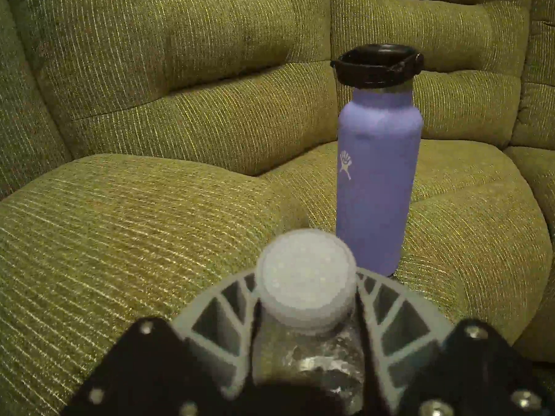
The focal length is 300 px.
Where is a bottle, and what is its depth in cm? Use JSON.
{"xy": [379, 127], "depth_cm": 23.3}
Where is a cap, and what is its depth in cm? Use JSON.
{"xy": [305, 271], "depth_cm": 9.9}
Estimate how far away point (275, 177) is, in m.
0.637
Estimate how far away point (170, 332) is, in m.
0.074
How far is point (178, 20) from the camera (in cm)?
49.0
